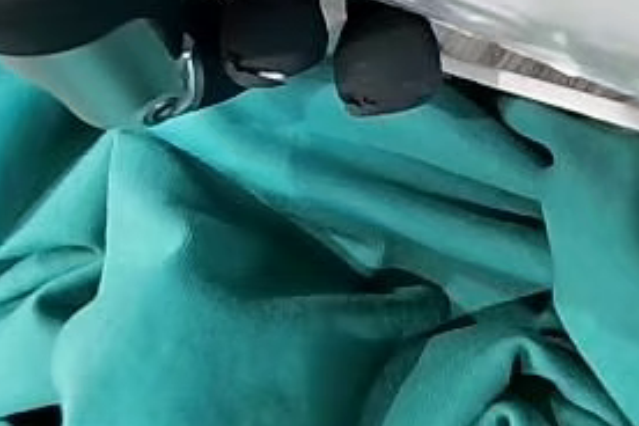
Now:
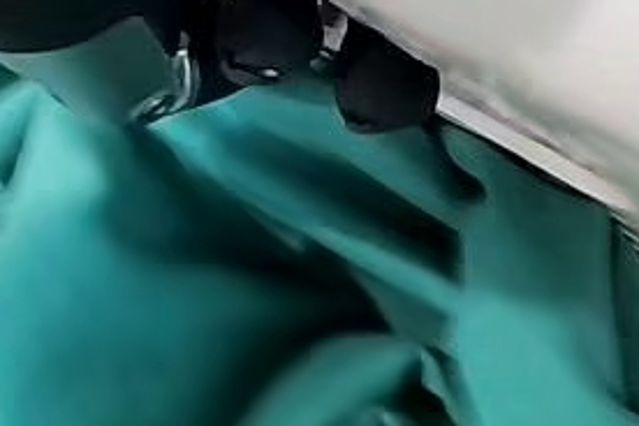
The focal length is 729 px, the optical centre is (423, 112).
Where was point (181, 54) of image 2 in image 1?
on the gripper
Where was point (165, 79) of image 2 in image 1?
on the gripper
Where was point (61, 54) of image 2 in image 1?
on the gripper
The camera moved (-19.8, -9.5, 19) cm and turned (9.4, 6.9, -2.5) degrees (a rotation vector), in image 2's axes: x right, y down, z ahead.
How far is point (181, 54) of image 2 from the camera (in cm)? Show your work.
Match in image 1: it moves with the camera, so can't triangulate
Depth by eye ≈ 9.4 cm
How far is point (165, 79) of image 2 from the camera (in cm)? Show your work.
Match in image 1: it moves with the camera, so can't triangulate
Depth by eye ≈ 9.4 cm
